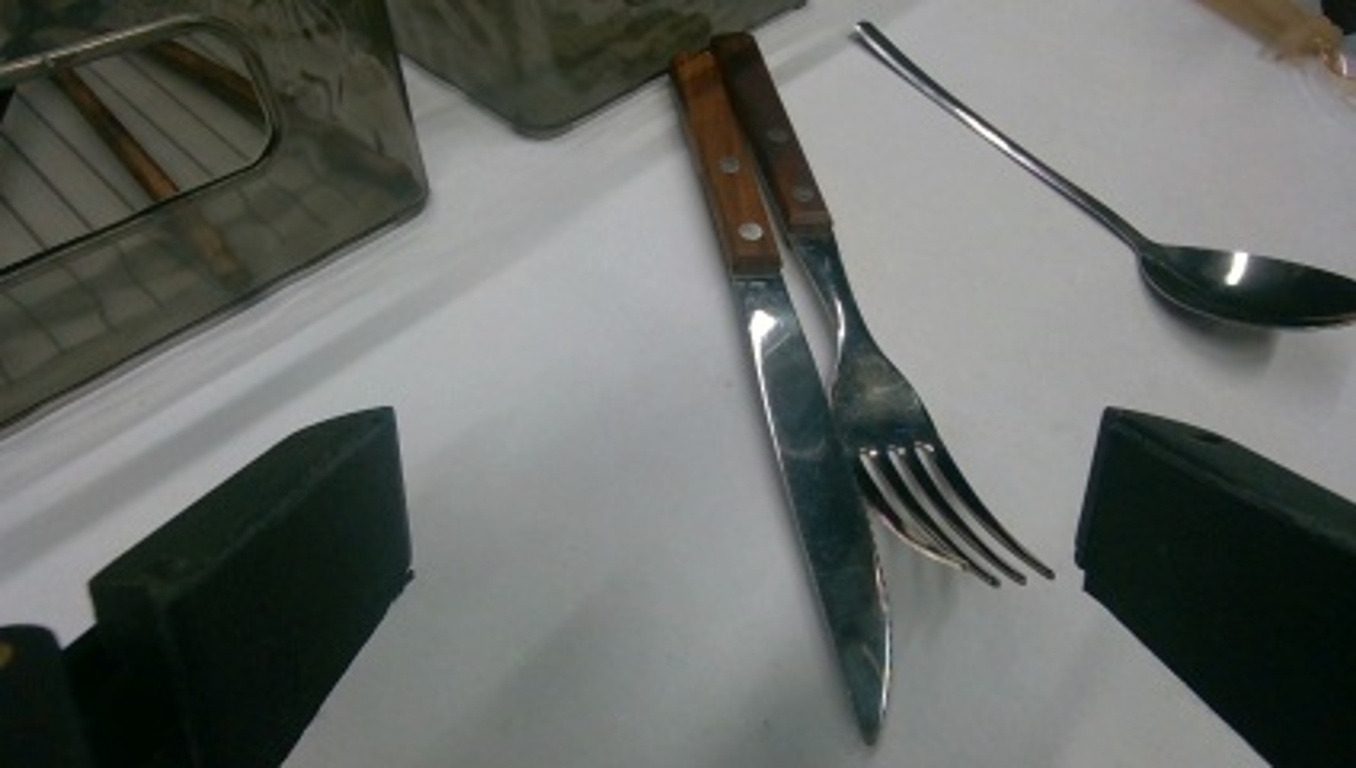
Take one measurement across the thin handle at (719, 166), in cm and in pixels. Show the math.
Real size: about 1.6 cm
Edge pixels: (698, 173), (750, 156)
Size in the image = sqrt((750 - 698)^2 + (173 - 156)^2) = 55 px
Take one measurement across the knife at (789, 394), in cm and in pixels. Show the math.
Real size: about 1.3 cm
Edge pixels: (766, 401), (821, 385)
Size in the image = sqrt((821 - 766)^2 + (401 - 385)^2) = 57 px
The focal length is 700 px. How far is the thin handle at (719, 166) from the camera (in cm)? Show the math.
Distance from the camera = focal length * real size / size in the image = 700 * 1.6 / 55 = 20.4 cm
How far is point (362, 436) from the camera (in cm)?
7.8
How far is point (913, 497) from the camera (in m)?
0.142
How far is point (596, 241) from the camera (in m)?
0.188
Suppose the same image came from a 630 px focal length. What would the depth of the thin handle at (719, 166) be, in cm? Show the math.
Distance from the camera = focal length * real size / size in the image = 630 * 1.6 / 55 = 18.3 cm
